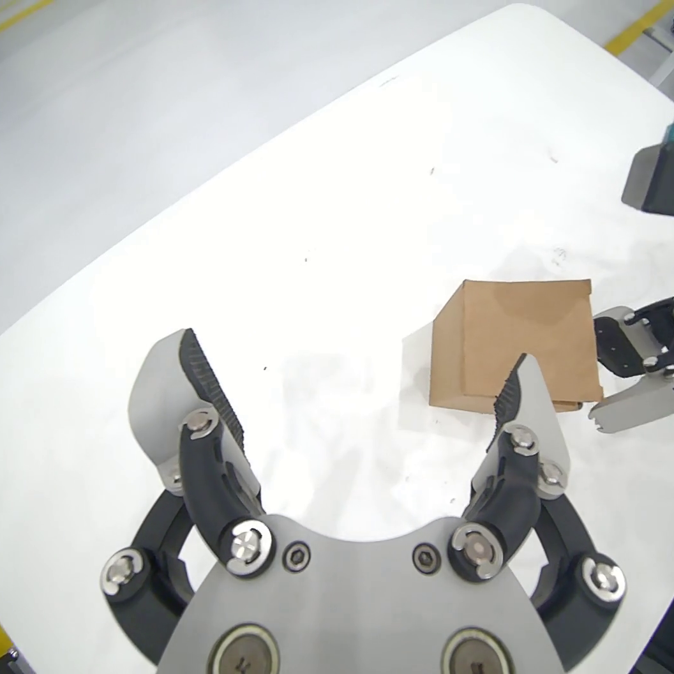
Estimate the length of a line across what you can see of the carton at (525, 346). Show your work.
Real size: about 11.7 cm
Endpoints: (430, 346), (595, 346)
Size in the image = 595 - 430 = 165 px
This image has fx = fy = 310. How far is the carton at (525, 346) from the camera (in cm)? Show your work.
Distance = focal length * real size / size in the image = 310 * 11.7 / 165 = 22.0 cm
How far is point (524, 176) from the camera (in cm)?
34.7
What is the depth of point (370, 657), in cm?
4.7
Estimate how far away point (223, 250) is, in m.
0.288
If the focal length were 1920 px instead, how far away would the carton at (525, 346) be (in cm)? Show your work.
Distance = focal length * real size / size in the image = 1920 * 11.7 / 165 = 136.1 cm
